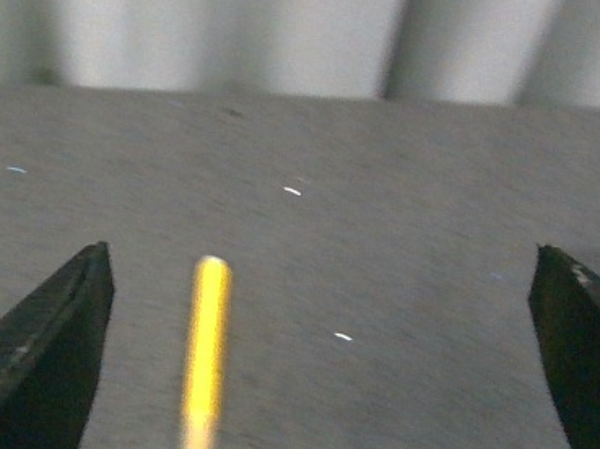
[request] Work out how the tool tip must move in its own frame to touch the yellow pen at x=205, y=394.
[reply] Left 3.6 centimeters / down 21.2 centimeters / forward 14.3 centimeters.
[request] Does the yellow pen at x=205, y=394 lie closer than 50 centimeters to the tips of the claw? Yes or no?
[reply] Yes.
